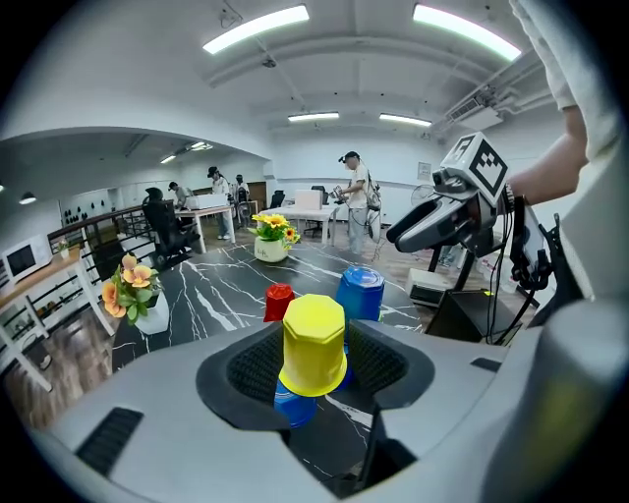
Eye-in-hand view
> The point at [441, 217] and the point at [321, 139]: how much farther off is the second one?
~4.1 m.
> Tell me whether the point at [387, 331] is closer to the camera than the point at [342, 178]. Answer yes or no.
Yes.
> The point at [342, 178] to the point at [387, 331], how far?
~5.2 m.
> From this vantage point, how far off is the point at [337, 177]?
~4.6 m.
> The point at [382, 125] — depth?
~3.6 m.
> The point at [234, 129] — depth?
~2.9 m.
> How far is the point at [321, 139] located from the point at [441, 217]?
~5.5 m.
